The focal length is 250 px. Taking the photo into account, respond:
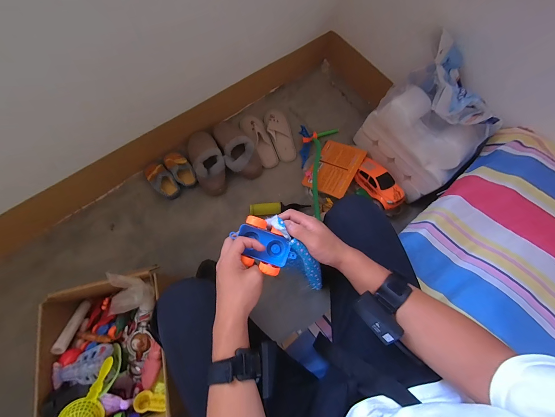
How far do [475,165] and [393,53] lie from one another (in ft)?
1.734

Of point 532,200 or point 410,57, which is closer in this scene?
point 532,200

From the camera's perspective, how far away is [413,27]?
84.7cm

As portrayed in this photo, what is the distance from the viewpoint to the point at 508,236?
63.8cm

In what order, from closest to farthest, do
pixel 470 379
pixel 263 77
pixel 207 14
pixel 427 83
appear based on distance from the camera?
pixel 470 379
pixel 207 14
pixel 427 83
pixel 263 77

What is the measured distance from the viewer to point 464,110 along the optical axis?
73.3 centimetres

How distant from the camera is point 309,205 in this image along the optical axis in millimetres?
970

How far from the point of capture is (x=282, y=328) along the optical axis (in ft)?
2.665

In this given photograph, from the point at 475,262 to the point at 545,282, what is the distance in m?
0.148

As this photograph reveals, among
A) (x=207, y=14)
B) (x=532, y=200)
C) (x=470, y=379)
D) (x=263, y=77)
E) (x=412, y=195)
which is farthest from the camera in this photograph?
(x=263, y=77)

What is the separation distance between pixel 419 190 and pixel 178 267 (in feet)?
3.031

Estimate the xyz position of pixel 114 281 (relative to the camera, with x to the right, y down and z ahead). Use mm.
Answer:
(-395, 177, 594)

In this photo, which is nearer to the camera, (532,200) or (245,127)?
(532,200)

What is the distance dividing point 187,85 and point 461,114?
0.882m

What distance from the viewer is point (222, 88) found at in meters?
0.888

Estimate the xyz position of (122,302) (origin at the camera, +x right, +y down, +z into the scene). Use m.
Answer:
(-0.401, 0.243, 0.636)

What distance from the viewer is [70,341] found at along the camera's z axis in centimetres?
62.2

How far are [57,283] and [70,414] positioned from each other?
0.500 meters

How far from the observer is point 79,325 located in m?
0.657

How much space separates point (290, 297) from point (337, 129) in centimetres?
73.9

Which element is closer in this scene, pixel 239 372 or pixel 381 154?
pixel 239 372

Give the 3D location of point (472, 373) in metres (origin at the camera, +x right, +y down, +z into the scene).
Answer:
(0.237, 0.201, 0.299)

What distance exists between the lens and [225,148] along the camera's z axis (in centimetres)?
95.3
